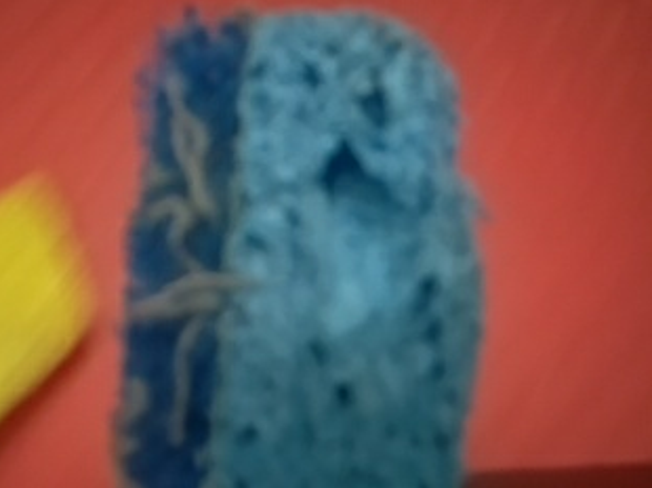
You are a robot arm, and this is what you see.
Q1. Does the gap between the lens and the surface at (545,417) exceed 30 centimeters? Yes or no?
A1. no

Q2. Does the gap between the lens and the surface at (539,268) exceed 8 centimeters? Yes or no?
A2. yes

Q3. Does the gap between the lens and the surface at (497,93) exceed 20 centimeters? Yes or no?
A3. no

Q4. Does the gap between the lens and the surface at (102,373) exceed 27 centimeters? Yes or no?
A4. no

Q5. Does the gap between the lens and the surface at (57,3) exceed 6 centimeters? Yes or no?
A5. yes

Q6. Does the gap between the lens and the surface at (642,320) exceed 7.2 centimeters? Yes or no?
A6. yes

